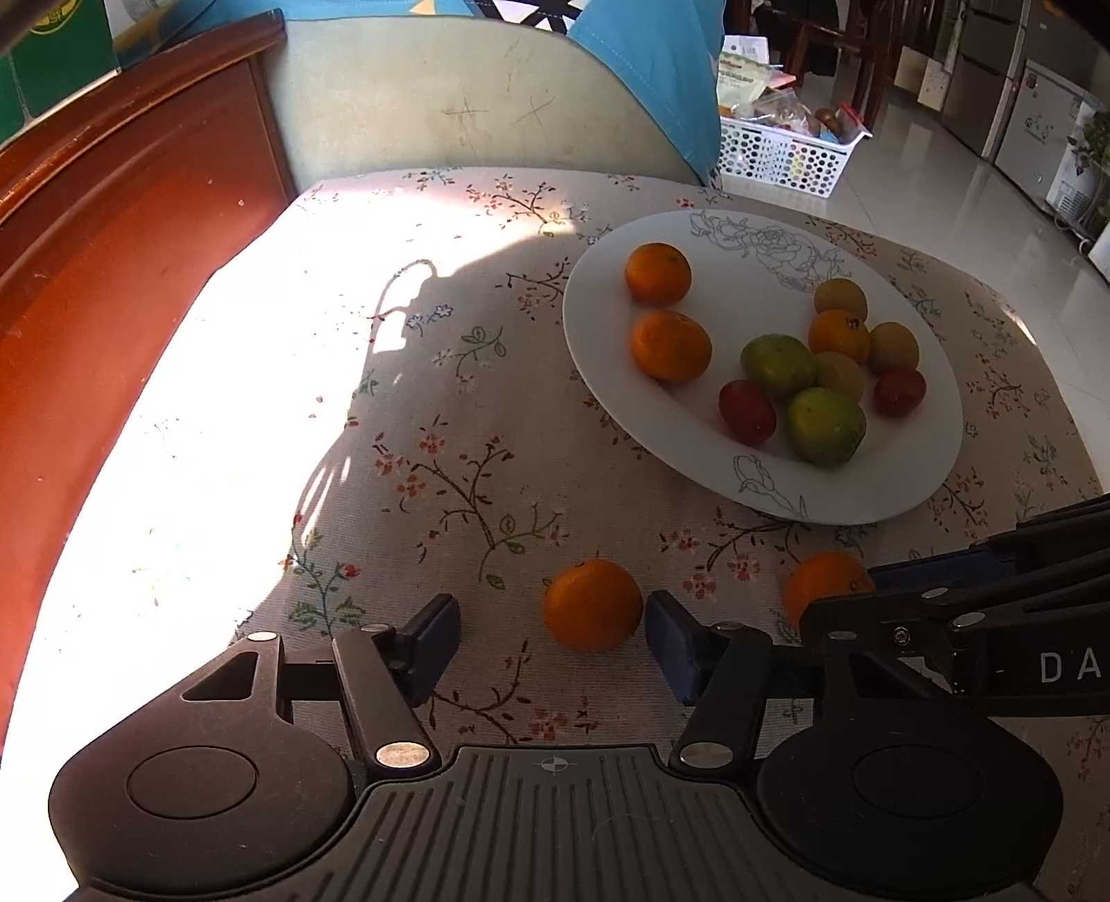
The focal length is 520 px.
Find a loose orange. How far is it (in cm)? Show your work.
Location: (592, 606)
Edges: (551, 635), (634, 580)
Size in pixels = √((634 − 551)² + (635 − 580)²) = 100 px
True size ≈ 3.0 cm
Distance from the camera = focal length × true size / size in pixels = 520 × 3.0 / 100 = 15.6 cm
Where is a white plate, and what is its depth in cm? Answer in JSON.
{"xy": [915, 444], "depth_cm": 18.9}
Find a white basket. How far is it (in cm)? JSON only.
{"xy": [784, 157], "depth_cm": 93.4}
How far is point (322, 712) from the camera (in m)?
0.141
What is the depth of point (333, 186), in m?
0.316
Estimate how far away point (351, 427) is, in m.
0.207
